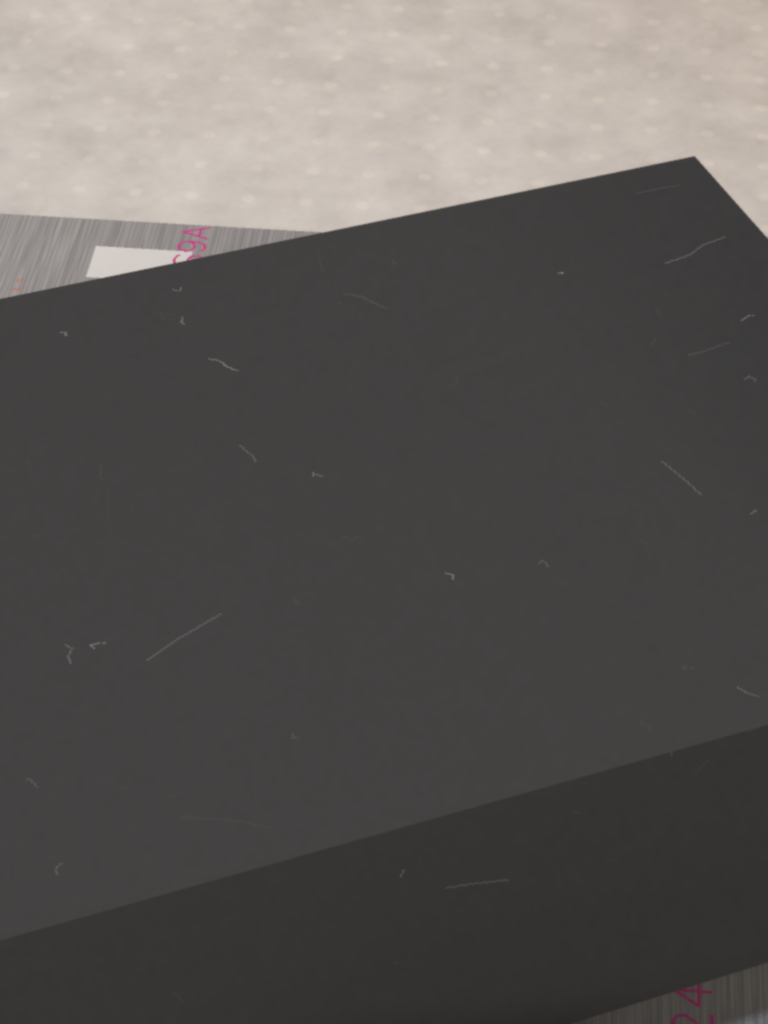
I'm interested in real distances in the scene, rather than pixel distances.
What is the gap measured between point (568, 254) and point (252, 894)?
212mm

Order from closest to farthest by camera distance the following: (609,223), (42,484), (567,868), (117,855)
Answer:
1. (117,855)
2. (567,868)
3. (42,484)
4. (609,223)

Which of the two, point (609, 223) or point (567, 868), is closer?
point (567, 868)

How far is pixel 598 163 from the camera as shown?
2.238 m

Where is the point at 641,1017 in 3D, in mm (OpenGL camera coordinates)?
(55, -109, -515)

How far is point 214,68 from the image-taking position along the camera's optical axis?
236.5 centimetres

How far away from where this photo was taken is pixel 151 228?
0.744 metres

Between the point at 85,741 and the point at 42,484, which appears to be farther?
the point at 42,484

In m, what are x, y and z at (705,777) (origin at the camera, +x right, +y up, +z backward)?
(0.064, -0.053, -0.476)

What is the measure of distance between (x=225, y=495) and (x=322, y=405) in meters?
0.038

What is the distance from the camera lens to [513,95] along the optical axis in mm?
2330

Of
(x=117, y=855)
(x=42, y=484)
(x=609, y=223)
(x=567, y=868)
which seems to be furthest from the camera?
(x=609, y=223)

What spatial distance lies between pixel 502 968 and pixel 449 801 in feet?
0.177

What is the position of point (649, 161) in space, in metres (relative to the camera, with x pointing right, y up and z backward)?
(0.249, 0.328, -2.241)

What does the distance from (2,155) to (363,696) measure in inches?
72.32

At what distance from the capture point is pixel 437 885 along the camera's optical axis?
46.6 centimetres

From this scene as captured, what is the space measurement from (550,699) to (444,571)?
4.3cm

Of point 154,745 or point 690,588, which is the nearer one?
point 154,745

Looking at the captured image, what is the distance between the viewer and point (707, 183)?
0.620 metres

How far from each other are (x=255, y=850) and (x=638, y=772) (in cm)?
7.8

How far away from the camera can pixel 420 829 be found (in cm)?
45.3

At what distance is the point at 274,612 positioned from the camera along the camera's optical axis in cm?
49.5

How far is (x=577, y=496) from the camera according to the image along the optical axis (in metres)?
0.524
